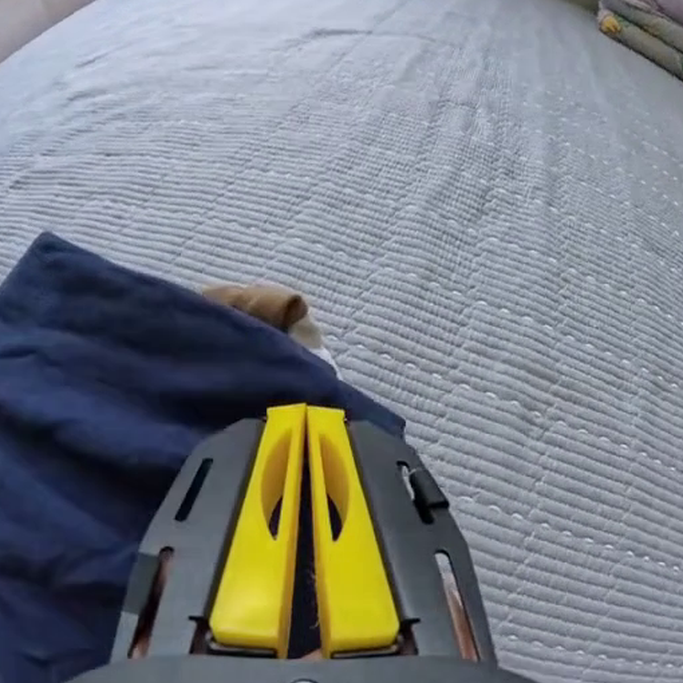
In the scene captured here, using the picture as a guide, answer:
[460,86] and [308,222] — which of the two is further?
[460,86]

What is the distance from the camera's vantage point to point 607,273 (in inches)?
10.89

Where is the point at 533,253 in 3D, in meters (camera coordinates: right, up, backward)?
(0.152, 0.073, -0.279)

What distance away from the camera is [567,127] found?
383 mm

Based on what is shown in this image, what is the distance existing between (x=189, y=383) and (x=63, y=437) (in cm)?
7.4

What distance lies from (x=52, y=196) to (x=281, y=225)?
259mm

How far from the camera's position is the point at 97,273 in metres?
0.200

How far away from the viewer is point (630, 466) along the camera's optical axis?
0.200m

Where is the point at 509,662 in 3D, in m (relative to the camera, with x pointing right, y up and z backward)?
(0.098, -0.168, -0.145)

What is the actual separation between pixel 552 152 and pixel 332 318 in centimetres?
32.3

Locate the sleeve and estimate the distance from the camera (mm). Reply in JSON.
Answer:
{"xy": [67, 419], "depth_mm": 159}

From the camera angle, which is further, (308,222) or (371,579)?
(308,222)

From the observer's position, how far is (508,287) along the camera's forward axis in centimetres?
26.2

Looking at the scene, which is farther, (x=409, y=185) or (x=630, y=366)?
(x=409, y=185)

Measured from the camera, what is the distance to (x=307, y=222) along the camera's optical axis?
0.279 meters

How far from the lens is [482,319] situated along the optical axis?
9.77 inches

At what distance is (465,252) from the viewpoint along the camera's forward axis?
276 mm

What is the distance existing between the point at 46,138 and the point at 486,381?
0.578 metres
